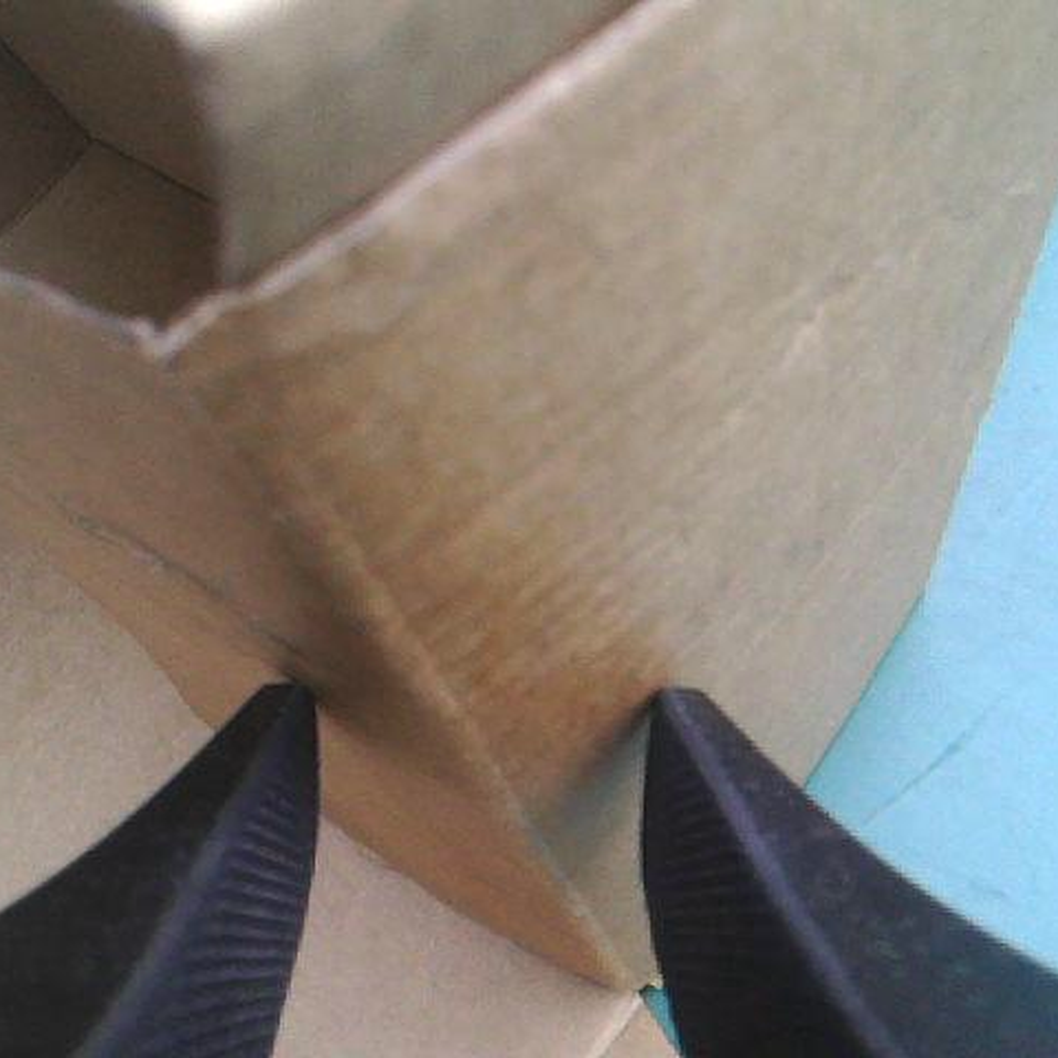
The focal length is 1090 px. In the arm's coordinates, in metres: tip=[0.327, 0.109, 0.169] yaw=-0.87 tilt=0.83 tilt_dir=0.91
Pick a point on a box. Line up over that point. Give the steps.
Box: pixel (483, 369)
Going straight down, the gripper lands at: (481, 764)
Offset right in the image: about 0.013 m
Offset up in the image: about 0.012 m
Image right, in the arm's axes = (cos(yaw), sin(yaw)) = (cos(-0.87), sin(-0.87)) = (0.645, -0.764)
Image up, in the arm's axes = (-sin(yaw), cos(yaw)) = (0.764, 0.645)
Move = offset right * image right + offset up * image up = 0.013 * (0.645, -0.764) + 0.012 * (0.764, 0.645) = (0.018, -0.002) m
New position = tip + move = (0.327, 0.109) + (0.018, -0.002) = (0.345, 0.107) m
Length of the move = sqrt(0.018^2 + (-0.002)^2) = 0.018 m
Lined up before moving (within 0.02 m)? 0.018 < 0.02, so yes
